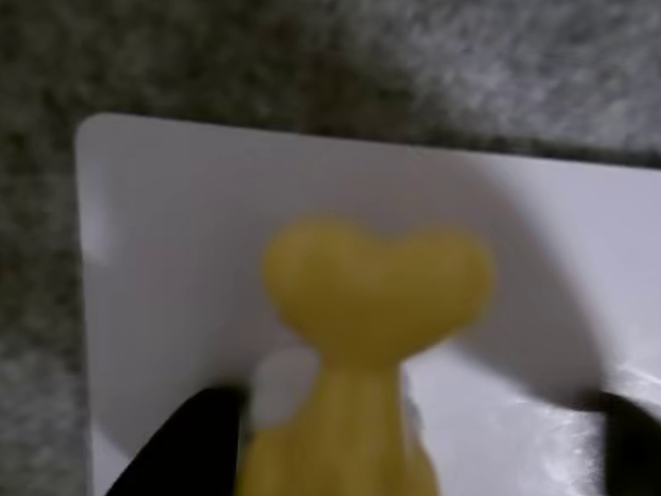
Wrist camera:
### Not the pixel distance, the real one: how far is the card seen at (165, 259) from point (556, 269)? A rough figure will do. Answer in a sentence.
My estimate is 89 mm.

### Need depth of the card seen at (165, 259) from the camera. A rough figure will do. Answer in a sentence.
That's 93 mm.

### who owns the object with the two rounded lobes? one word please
unknown

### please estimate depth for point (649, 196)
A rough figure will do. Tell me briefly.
About 98 mm.

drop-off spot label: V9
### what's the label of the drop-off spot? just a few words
V9

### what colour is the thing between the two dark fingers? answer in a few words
a mustard yellow

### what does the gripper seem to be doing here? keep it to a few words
handling an object over a flat panel

